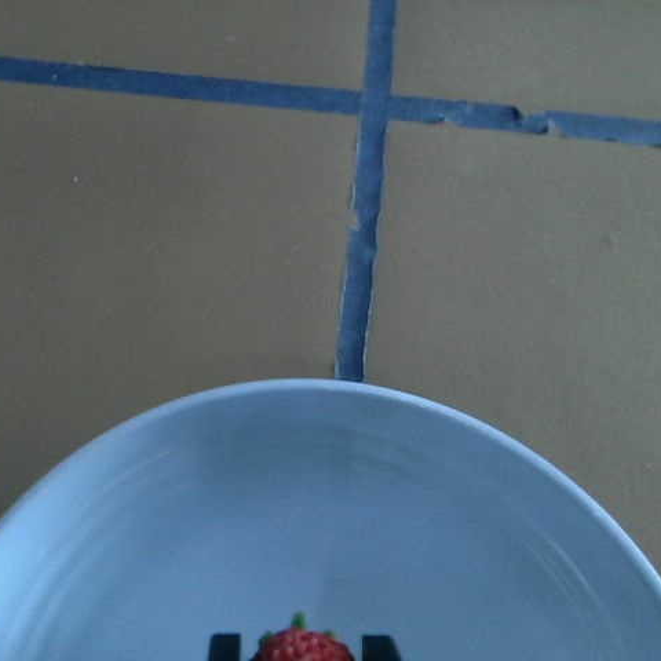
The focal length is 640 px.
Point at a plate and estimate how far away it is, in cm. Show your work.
Location: (366, 508)
Endpoints: (302, 380), (302, 610)
Size in pixels = 610 - 380 = 230 px
True size: about 7.0 cm
Distance = focal length * true size / size in pixels = 640 * 7.0 / 230 = 19.5 cm
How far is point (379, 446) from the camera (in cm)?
19.3
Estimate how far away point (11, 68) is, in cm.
23.7
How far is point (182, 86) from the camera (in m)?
0.23
